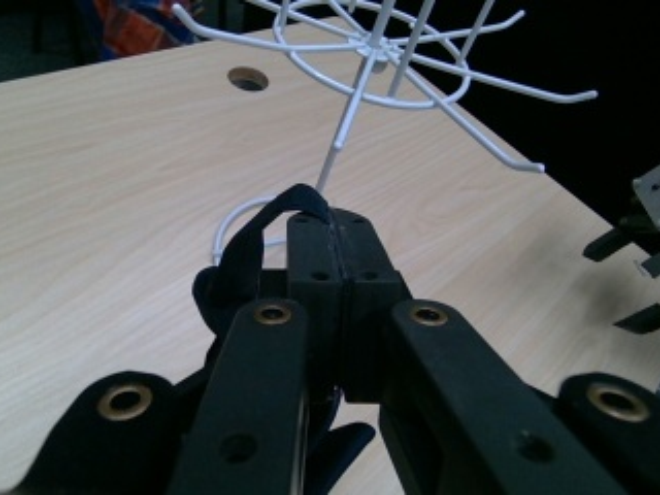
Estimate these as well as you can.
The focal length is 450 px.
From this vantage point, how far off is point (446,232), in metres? 0.472 m
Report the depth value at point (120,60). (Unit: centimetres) 48.2 cm
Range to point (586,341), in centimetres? 43.9 cm
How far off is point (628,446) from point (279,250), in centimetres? 34.5 cm
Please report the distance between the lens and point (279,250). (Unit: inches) 15.4 in
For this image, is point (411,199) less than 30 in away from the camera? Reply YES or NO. YES
